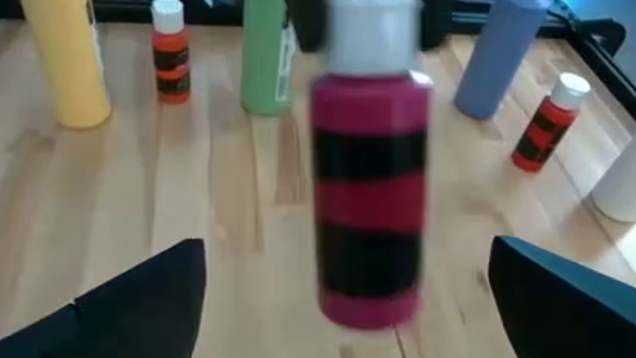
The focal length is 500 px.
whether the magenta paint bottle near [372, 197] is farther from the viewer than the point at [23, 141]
Nope.
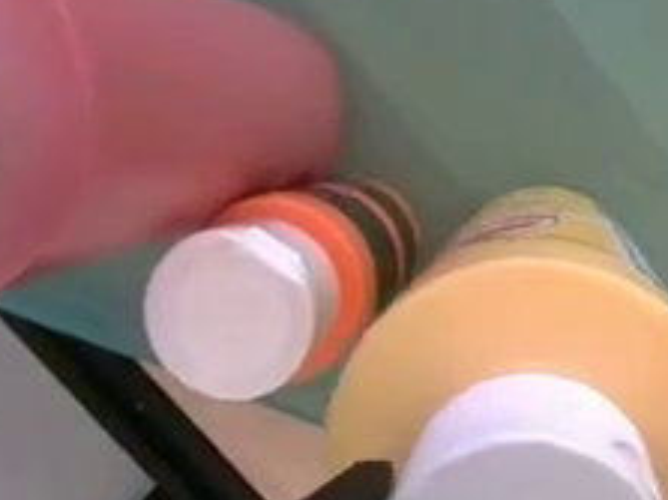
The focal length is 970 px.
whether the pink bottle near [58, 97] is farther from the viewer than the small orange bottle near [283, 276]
Nope.
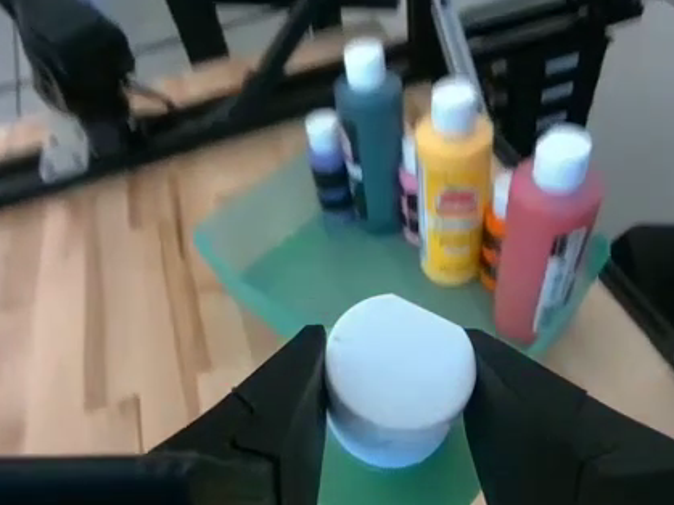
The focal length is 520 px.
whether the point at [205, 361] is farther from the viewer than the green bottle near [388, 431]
Yep.
